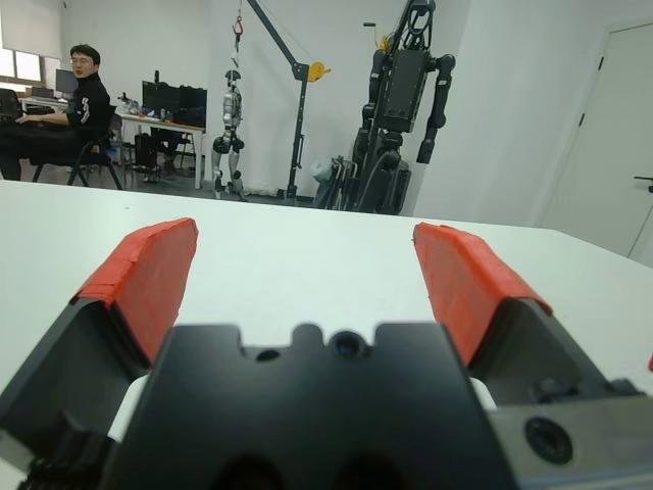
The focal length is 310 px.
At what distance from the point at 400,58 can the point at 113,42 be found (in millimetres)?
3163

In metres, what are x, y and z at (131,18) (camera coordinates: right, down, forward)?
(-1.765, -2.384, 3.024)

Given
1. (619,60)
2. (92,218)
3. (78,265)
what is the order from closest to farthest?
1. (78,265)
2. (92,218)
3. (619,60)

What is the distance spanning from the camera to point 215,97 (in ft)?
8.894

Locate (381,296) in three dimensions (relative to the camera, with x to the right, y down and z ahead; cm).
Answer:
(8.4, 4.5, 34.9)

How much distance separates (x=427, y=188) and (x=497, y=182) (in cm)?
64.1

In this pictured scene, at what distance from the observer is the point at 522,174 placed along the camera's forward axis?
275.4cm

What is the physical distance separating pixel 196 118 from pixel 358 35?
5.479 ft

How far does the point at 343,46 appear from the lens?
2.677 meters

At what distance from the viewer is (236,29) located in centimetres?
247.7

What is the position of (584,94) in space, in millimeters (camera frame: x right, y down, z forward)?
(2325, -1363, 2509)

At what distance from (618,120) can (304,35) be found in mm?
2558

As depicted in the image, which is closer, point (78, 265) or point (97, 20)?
point (78, 265)

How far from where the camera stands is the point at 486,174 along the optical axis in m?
2.752

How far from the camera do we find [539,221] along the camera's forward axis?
291.6 cm

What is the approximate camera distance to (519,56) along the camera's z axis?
94.60 inches

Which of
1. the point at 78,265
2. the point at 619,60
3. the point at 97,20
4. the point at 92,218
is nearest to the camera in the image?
the point at 78,265

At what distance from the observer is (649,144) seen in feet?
6.598

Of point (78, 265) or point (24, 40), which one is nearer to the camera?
point (78, 265)

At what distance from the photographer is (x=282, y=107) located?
2774 millimetres

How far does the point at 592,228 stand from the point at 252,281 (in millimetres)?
3124

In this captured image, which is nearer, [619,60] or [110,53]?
[619,60]

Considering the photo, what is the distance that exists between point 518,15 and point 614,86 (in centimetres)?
91.9
